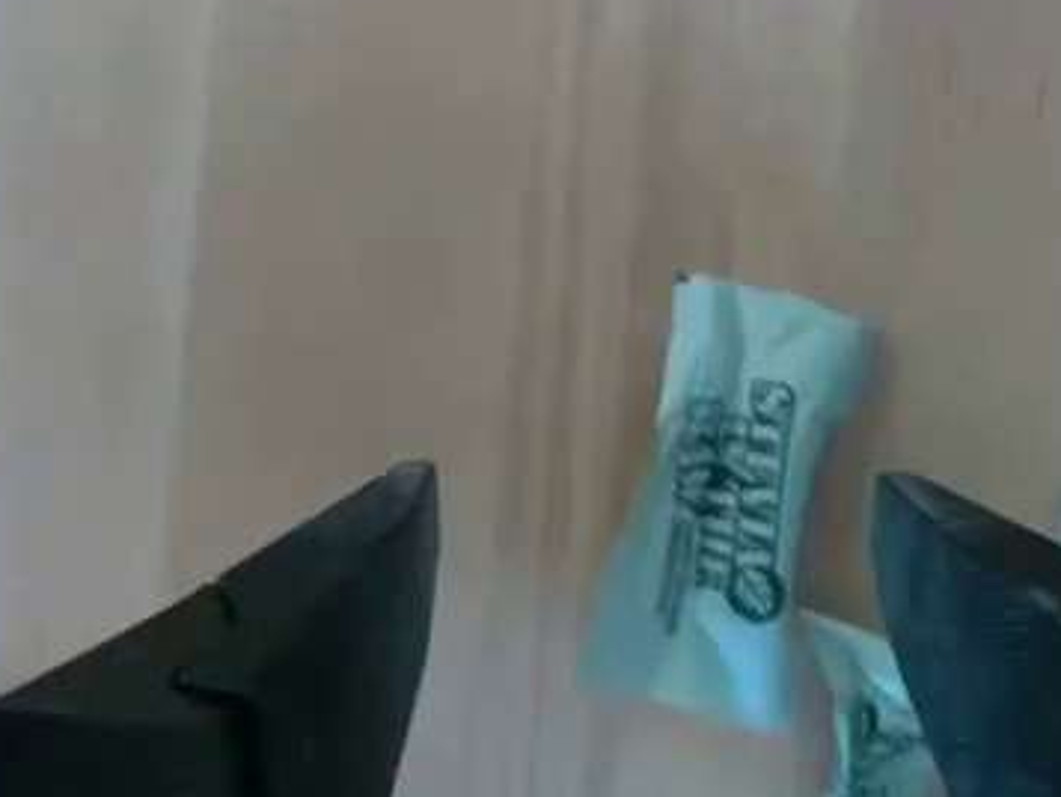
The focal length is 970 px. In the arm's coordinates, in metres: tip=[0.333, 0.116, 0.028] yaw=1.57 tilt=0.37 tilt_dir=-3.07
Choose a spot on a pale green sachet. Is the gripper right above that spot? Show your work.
Pale green sachet: at (765, 370)
Where the gripper would land: (660, 493)
Offset right in the picture ≈ 0.014 m
Offset up in the picture ≈ 0.018 m
Picture right, in the arm's axes = (cos(yaw), sin(yaw)) = (cos(1.57), sin(1.57)) = (0.001, 1.000)
Picture up, in the arm's axes = (-sin(yaw), cos(yaw)) = (-1.000, 0.001)
Move = offset right × picture right + offset up × picture up = 0.014 × (0.001, 1.000) + 0.018 × (-1.000, 0.001) = (-0.018, 0.014) m
Target = tip + move = (0.333, 0.116) + (-0.018, 0.014) = (0.315, 0.130) m
Distance to move = √((-0.018)² + 0.014²) = 0.023 m
Lined up (within 0.02 m)? 0.023 ≥ 0.02, so no
